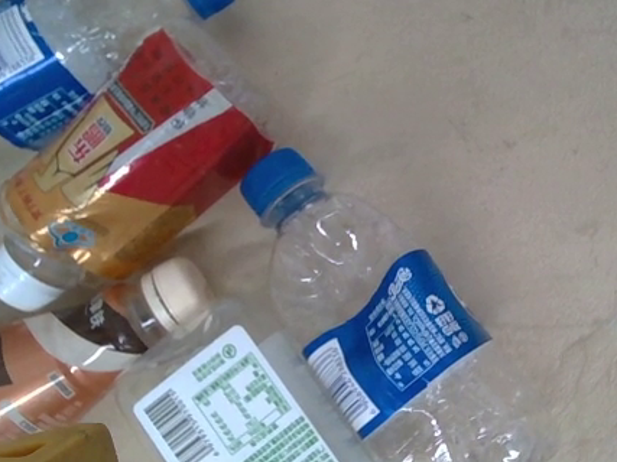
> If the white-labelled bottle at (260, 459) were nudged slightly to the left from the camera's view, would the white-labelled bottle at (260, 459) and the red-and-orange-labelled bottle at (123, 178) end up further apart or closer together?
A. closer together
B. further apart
A
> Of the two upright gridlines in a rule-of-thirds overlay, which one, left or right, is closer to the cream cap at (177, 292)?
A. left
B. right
A
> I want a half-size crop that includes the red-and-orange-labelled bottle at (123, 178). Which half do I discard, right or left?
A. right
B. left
A
